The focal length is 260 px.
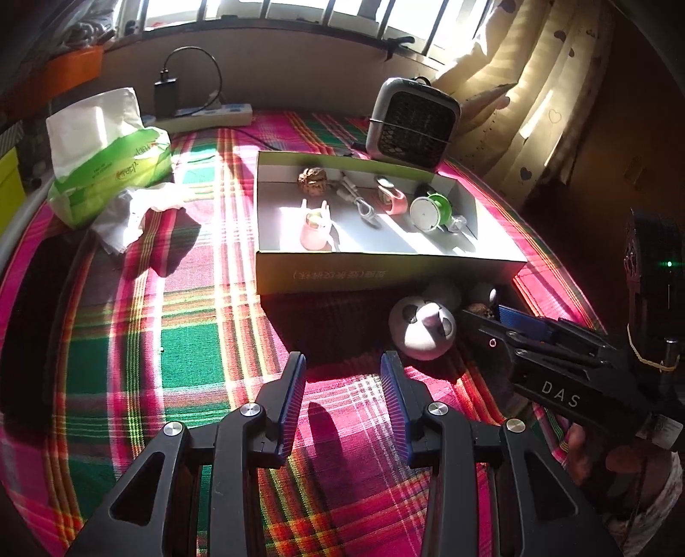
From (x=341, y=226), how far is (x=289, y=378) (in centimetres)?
15.2

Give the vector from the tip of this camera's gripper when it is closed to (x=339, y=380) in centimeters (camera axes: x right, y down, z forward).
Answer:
(-0.1, 1.3, 0.7)

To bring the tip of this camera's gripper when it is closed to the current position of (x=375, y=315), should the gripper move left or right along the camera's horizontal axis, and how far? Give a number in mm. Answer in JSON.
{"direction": "right", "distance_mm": 22}

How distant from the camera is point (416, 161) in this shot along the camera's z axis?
325mm

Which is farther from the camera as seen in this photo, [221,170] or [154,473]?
[221,170]

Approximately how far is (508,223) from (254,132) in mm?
414

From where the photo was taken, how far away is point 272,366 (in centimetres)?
13.3

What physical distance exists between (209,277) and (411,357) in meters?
0.14

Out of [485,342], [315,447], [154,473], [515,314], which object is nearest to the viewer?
[154,473]

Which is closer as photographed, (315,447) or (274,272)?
(315,447)

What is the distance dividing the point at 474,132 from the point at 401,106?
0.57 metres

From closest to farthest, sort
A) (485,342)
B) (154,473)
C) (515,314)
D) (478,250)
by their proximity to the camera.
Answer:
(154,473), (485,342), (515,314), (478,250)

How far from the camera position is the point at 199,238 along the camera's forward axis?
0.17 m

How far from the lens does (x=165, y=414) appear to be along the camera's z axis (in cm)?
10.0

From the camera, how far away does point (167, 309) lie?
0.444ft

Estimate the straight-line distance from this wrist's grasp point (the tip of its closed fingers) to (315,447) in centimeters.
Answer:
4.6

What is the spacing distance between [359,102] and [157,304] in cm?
62.7

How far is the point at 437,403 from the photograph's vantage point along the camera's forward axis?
78 millimetres

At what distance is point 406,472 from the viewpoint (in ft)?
0.36

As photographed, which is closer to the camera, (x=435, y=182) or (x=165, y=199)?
(x=165, y=199)

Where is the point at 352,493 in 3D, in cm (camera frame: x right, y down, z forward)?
(0.5, 9.7, 10.0)

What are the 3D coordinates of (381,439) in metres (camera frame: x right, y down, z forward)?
(0.021, 0.077, 0.121)

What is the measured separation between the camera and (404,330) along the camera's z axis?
0.15 m

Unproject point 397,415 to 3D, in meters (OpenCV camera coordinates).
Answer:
(0.019, 0.043, 0.084)

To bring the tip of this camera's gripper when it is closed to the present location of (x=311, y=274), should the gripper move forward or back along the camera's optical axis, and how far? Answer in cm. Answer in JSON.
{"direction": "forward", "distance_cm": 1.9}

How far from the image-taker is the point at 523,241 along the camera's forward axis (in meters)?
0.32

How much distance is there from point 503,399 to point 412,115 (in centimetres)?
33.2
